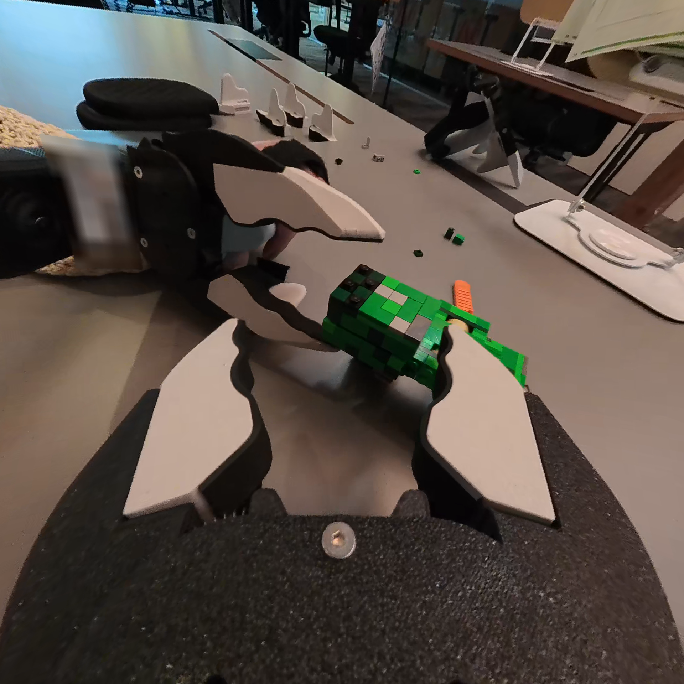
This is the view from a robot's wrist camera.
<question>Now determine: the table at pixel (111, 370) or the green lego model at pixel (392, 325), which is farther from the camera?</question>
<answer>table</answer>
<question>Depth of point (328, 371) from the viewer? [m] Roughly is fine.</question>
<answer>0.21</answer>
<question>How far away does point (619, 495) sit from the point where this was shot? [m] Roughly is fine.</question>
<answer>0.18</answer>
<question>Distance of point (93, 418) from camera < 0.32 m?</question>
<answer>yes</answer>
